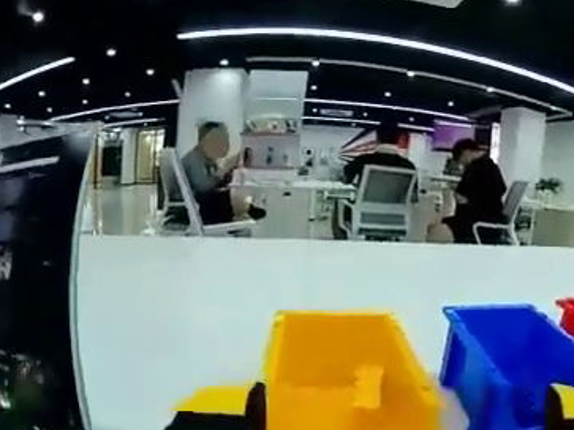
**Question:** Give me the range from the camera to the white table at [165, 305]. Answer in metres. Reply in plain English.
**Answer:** The depth is 0.5 m.

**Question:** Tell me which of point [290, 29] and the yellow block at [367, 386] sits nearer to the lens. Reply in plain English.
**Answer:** Should be the yellow block at [367, 386].

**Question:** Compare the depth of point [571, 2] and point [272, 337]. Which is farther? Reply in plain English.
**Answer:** Point [571, 2] is the more distant one.

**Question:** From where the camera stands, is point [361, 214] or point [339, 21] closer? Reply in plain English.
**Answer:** Going with point [361, 214].

